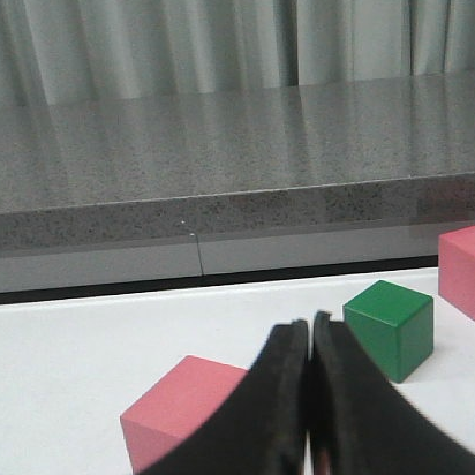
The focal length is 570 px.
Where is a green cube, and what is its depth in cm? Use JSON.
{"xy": [389, 317], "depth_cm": 39.3}
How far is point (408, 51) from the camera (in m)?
1.163
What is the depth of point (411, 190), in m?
0.520
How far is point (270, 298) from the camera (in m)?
0.532
